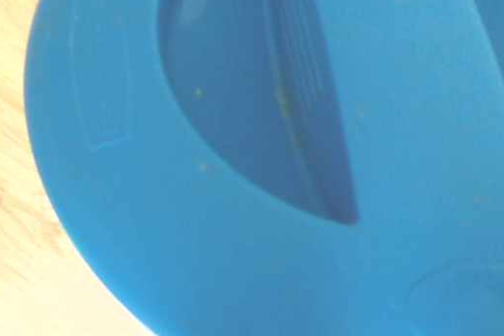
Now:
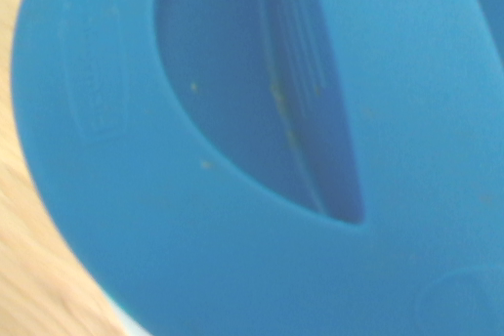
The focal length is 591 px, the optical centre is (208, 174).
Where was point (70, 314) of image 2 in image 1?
[1, 203]
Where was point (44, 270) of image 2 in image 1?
out of view
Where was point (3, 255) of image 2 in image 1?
out of view
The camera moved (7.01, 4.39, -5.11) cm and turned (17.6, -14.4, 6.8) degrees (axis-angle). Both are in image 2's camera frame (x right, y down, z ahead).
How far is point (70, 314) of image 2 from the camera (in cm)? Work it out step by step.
In image 1: (1, 203)
Lens distortion: small
With the camera's turn undone = (1, 203) rotated by (-17.6, 14.4, -6.8) degrees = (165, 404)
Shift in x = 165 - 70 = 95 px
Pixels from centre = 165 - 208 = -43 px
Depth = (focal length * move right - pixels from centre * move ahead) / shift = (591 * 7.01 - (-43) * (-5.11)) / 95 = (4142.91 - 219.73) / 95 = 3923.18 / 95 = 41.3 cm
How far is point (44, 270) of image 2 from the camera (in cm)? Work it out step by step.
In image 1: out of view, so can't triangulate
Depth ~ 41.5 cm
